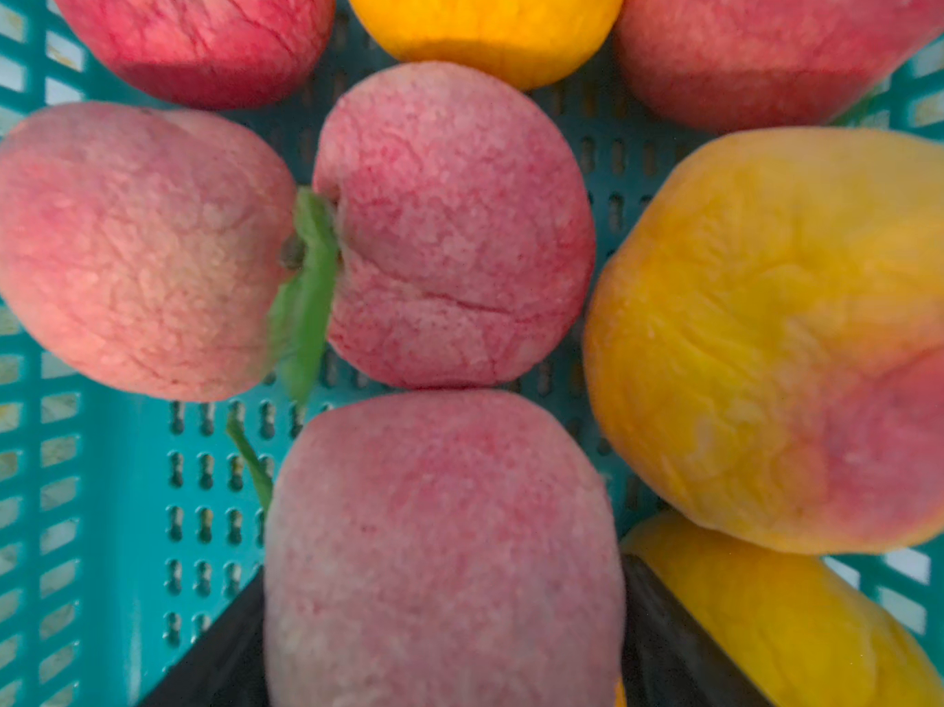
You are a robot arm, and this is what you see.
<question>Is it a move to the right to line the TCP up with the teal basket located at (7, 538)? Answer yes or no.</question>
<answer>no</answer>
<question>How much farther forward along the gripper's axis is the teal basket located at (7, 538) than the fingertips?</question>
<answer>1.0 cm</answer>
